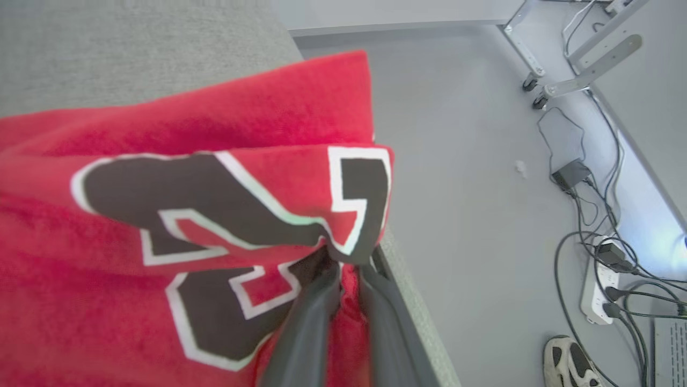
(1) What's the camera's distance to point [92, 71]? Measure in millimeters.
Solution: 167 millimeters
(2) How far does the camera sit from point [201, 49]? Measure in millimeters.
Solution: 192 millimeters
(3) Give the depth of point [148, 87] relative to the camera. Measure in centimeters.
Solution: 17.3 centimeters
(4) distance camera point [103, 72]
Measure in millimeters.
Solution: 169 millimeters
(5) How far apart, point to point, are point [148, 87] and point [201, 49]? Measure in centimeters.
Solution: 4.7 centimeters
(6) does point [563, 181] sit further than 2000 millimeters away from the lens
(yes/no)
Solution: no
